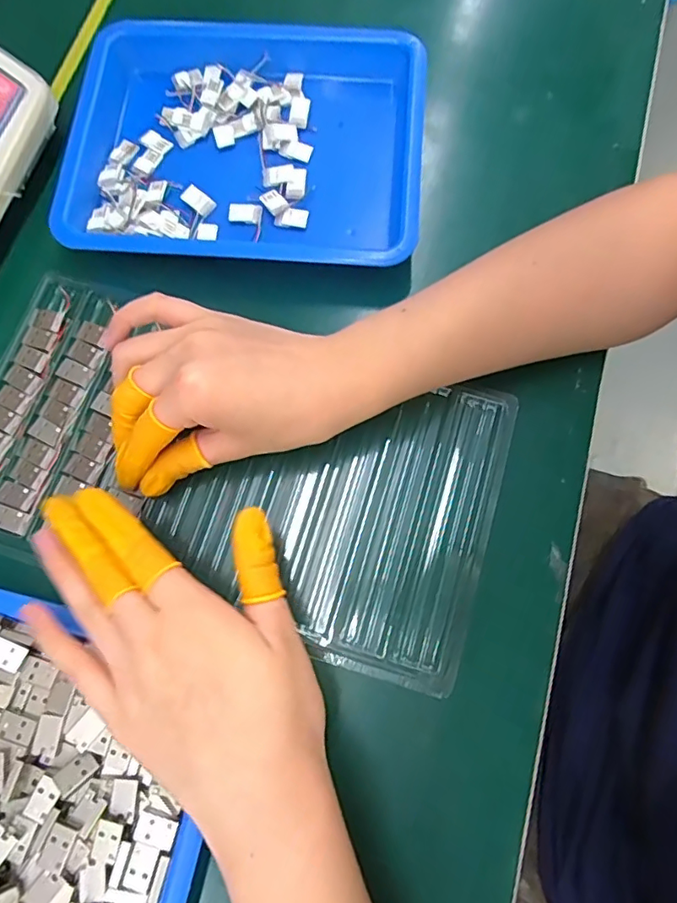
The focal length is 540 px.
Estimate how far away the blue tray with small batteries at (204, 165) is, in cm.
33.8
